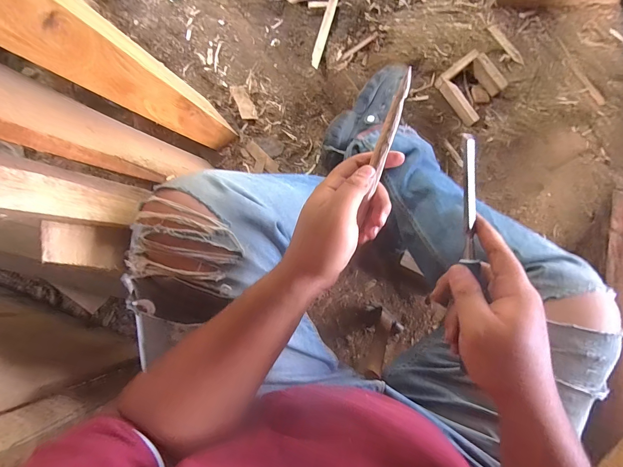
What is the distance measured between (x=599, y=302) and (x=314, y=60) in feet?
2.492

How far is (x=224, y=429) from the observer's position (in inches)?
12.35

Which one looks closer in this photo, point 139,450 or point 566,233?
point 139,450

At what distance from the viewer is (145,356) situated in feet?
1.346

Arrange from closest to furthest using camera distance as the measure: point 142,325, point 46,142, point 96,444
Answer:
point 96,444 → point 46,142 → point 142,325

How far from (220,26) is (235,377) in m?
0.875

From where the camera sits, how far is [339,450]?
1.045 ft

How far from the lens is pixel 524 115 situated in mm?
854

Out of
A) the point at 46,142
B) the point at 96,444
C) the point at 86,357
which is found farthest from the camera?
the point at 86,357

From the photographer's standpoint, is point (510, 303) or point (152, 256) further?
point (152, 256)

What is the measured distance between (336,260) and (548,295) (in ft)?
1.069

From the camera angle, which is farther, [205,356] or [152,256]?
[152,256]

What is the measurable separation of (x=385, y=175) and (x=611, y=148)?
63.7 cm

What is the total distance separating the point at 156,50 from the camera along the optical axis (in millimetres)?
841

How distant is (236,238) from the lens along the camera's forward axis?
0.405 metres

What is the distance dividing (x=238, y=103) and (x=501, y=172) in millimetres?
663

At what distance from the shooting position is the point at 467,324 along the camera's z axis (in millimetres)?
289

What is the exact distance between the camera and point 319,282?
1.063 feet

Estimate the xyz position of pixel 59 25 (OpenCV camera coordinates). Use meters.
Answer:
(-0.245, -0.203, 0.334)

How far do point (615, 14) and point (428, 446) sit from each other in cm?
122.2

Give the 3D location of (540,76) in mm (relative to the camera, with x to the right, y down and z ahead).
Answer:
(590, -404, 882)

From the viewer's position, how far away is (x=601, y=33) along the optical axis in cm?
92.7

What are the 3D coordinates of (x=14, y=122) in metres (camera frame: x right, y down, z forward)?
(-0.256, -0.096, 0.295)
